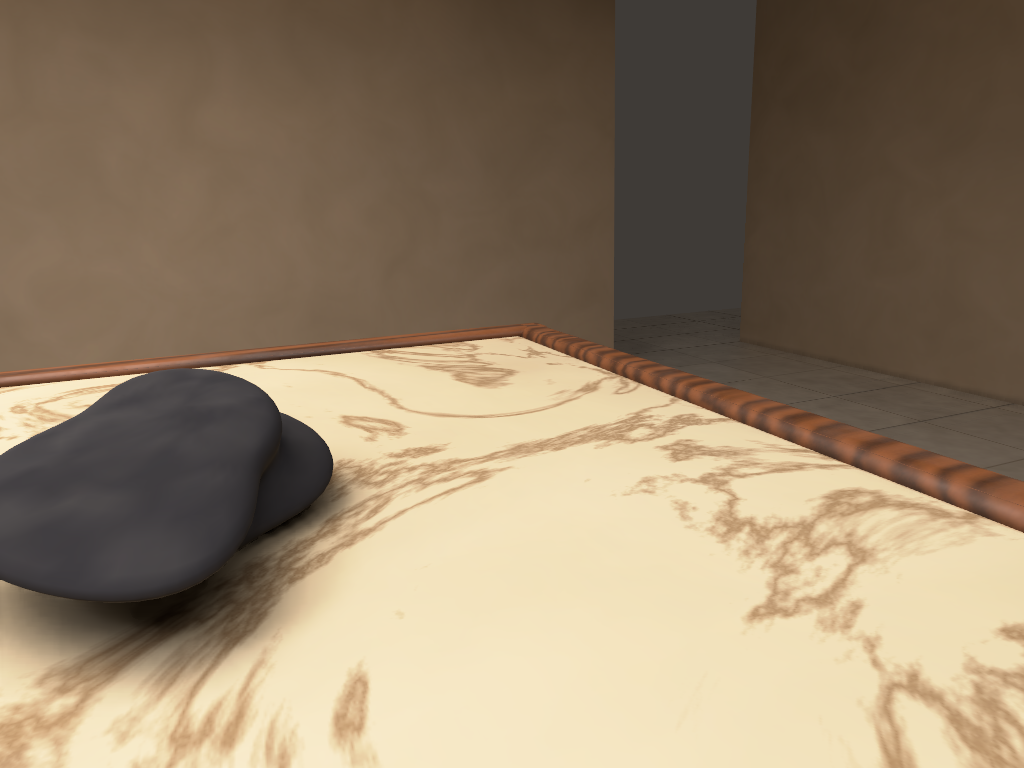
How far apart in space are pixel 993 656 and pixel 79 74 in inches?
141.05

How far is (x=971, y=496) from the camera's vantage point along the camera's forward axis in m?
0.447

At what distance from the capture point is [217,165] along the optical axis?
309.7cm

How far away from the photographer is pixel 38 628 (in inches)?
13.47

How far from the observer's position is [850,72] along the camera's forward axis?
389.5 cm

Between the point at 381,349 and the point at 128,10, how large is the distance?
275.7 centimetres

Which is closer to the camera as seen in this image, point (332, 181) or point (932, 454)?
point (932, 454)

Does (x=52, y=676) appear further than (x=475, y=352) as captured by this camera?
No

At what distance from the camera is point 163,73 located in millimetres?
2944

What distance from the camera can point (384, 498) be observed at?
19.30 inches

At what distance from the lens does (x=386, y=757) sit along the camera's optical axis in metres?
0.252

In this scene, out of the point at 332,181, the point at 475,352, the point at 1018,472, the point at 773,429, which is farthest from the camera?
the point at 332,181

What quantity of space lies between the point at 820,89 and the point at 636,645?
465.5 cm

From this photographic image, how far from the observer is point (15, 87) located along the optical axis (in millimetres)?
2765

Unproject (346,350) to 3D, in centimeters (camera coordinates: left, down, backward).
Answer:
(26.7, -5.4, -106.5)

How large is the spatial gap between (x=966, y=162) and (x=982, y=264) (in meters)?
0.523

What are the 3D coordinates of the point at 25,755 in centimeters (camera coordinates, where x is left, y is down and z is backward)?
(19.0, 14.5, -25.9)

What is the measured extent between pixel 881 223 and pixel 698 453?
394.1cm

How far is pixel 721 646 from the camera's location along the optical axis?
0.310m

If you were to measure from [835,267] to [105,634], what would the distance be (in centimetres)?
451.5

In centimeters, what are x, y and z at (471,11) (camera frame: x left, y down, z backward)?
(20.6, -189.8, -336.6)

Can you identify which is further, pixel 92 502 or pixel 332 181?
pixel 332 181

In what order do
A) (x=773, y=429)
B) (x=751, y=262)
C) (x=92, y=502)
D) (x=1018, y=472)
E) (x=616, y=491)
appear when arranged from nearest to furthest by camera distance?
(x=92, y=502) → (x=616, y=491) → (x=773, y=429) → (x=1018, y=472) → (x=751, y=262)
